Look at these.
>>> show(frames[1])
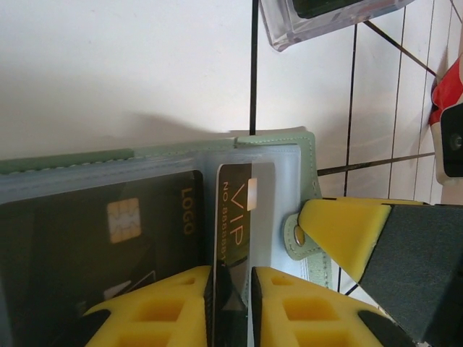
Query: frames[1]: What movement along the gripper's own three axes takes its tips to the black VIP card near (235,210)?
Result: Right 0.0 in, up 1.0 in, forward 0.1 in
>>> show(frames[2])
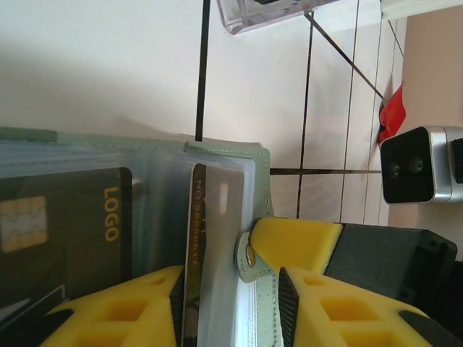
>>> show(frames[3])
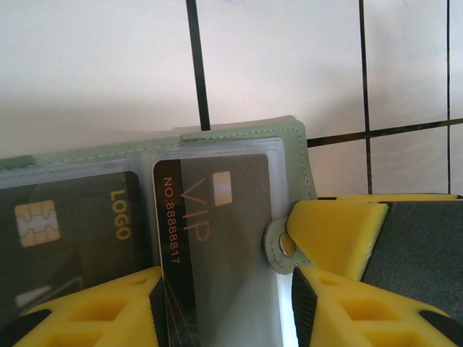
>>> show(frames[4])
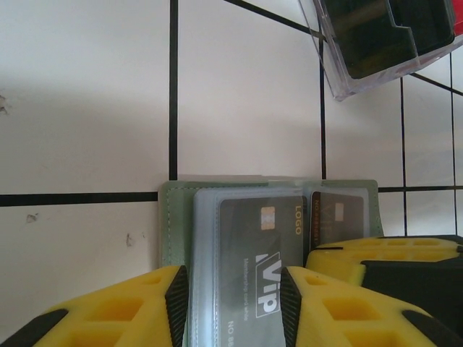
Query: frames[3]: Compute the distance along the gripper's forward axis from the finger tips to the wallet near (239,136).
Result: About 1.6 in
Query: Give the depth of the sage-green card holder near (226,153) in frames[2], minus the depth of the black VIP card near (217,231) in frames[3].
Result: 0.9 in
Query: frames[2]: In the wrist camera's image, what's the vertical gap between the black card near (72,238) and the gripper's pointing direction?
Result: Up 0.9 in
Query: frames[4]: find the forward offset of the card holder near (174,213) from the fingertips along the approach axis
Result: About 1.3 in
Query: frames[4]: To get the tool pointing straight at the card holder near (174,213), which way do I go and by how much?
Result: Left 1.0 in, up 0.2 in
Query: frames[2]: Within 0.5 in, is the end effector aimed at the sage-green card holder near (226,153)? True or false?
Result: False
